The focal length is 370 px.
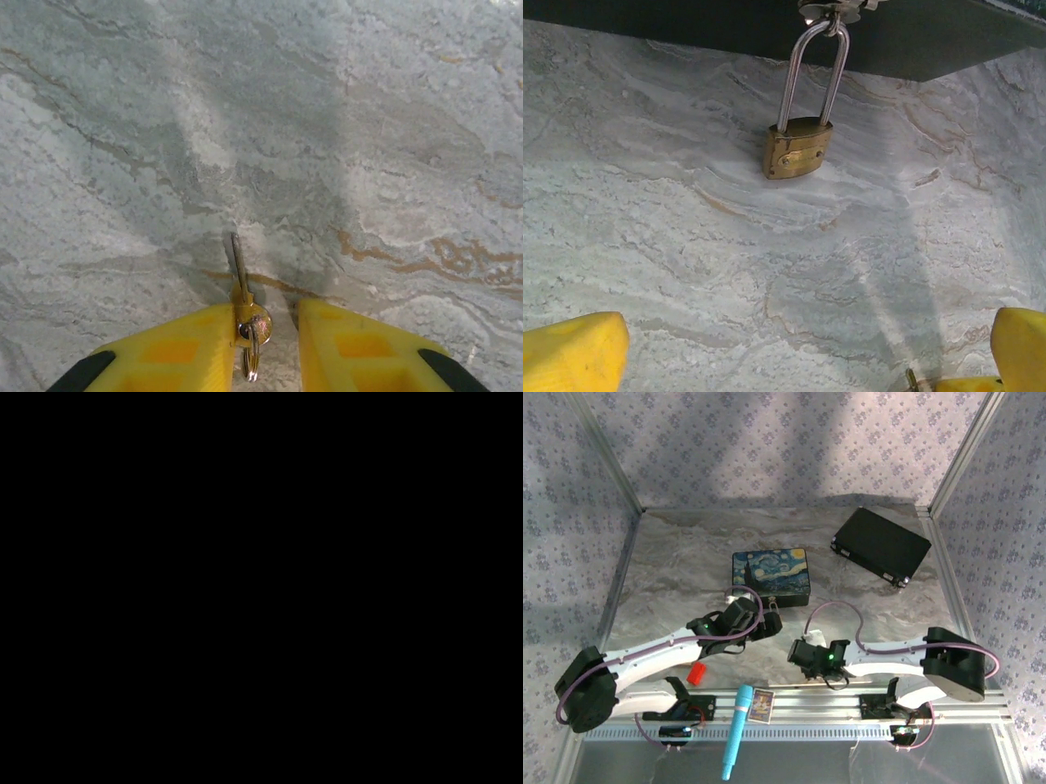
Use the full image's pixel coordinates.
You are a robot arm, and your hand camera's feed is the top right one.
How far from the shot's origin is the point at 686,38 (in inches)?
5.94

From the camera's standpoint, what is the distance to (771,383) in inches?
7.02

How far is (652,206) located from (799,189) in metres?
0.070

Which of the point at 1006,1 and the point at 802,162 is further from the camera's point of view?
the point at 802,162

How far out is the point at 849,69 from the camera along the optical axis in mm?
197

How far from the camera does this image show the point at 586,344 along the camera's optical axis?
8.0 centimetres

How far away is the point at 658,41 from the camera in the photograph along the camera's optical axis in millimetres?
153

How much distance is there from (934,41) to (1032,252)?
0.222 metres

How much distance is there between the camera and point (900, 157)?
21.6cm

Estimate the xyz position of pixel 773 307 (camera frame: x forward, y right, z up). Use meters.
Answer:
(0.179, -0.006, -0.054)

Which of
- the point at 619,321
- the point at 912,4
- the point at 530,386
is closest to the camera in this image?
the point at 530,386

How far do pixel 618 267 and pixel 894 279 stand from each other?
0.150 m

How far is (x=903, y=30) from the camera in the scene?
14.3cm

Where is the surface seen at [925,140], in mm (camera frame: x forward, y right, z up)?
(227, 90, 35)

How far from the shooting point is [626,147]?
0.148 m

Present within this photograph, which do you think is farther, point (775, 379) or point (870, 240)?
point (870, 240)

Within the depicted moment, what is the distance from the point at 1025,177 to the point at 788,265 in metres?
0.220

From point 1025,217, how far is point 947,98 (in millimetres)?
125

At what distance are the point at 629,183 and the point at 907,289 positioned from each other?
16.8 centimetres

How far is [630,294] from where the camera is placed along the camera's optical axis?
0.490ft

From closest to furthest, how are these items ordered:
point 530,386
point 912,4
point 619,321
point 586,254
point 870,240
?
1. point 530,386
2. point 619,321
3. point 912,4
4. point 586,254
5. point 870,240

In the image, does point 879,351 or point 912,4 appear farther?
point 879,351

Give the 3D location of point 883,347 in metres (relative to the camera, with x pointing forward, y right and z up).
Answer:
(0.212, 0.058, -0.090)
